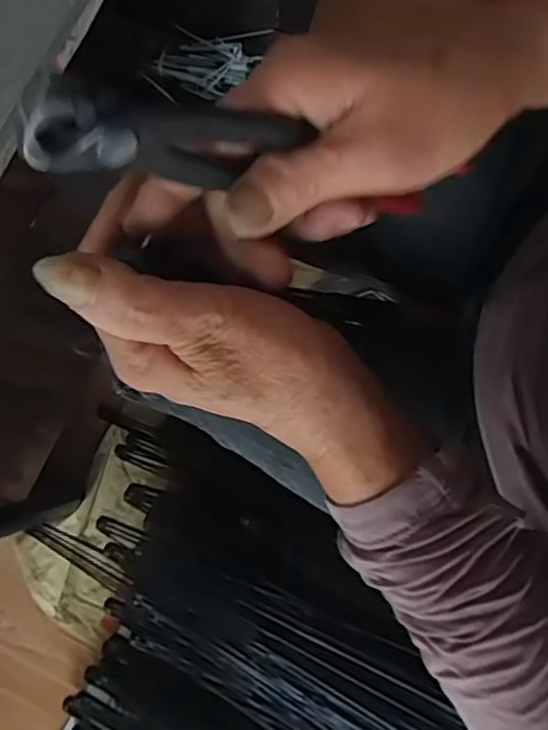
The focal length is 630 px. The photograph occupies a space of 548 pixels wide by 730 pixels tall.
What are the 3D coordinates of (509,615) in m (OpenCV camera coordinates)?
(0.085, 0.087, 0.253)

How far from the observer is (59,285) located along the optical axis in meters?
0.202

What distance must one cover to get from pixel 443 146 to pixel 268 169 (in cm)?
5.8

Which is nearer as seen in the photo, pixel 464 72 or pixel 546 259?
pixel 464 72

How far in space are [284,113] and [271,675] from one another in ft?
2.723

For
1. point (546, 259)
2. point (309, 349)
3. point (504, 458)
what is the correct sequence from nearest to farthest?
point (309, 349)
point (546, 259)
point (504, 458)

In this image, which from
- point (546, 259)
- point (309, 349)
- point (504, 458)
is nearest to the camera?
point (309, 349)

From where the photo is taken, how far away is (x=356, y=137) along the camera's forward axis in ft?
0.631

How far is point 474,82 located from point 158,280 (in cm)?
12.3

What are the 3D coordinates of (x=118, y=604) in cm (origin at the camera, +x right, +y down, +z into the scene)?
(-21.8, 32.2, 94.5)

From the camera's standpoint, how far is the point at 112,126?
160 mm

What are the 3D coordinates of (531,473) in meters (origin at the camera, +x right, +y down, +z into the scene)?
(0.143, 0.056, 0.374)

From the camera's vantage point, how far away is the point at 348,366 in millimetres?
240

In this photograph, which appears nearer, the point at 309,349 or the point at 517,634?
the point at 309,349

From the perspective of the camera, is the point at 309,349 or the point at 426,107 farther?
the point at 309,349

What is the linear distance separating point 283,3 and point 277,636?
2.990 ft

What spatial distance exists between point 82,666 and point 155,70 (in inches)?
39.24

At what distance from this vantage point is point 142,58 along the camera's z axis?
3.696ft

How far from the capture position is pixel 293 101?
0.192 metres

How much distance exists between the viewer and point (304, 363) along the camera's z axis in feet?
0.741

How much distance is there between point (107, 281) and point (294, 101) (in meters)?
0.086

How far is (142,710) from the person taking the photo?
38.47 inches

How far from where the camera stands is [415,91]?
0.186 m
